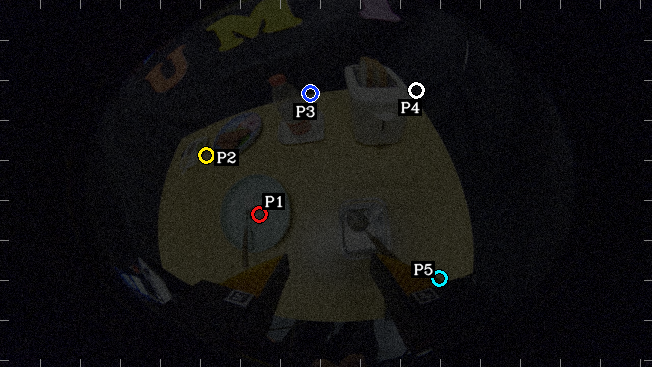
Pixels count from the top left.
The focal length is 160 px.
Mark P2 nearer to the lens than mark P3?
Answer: yes
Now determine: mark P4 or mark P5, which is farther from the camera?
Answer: mark P4
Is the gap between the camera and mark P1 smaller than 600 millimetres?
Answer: yes
